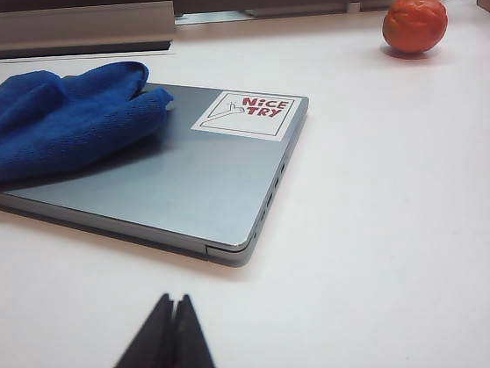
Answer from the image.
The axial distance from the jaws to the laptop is 190 mm.
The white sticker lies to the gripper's right.
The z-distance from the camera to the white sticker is 400 mm.
